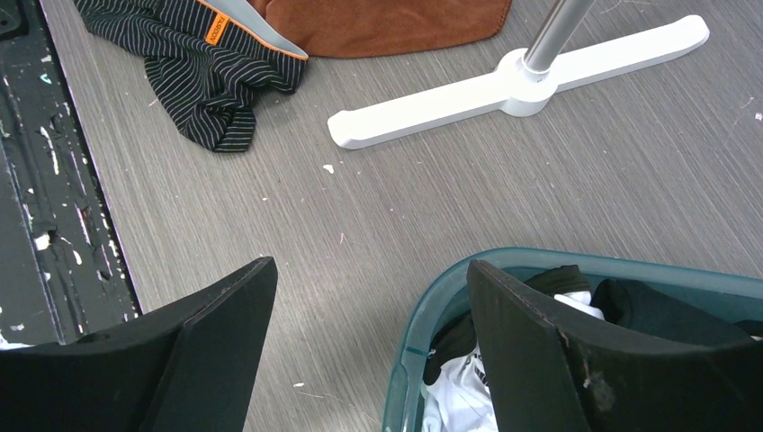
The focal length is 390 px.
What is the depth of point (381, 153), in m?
0.358
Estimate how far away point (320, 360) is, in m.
0.318
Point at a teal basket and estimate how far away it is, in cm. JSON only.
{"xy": [727, 294], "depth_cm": 25.5}
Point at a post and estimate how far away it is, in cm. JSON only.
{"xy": [557, 22], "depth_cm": 28.4}
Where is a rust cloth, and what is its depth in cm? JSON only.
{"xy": [345, 29], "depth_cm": 35.2}
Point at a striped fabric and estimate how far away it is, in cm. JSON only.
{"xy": [213, 63], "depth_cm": 31.4}
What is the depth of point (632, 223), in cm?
35.1
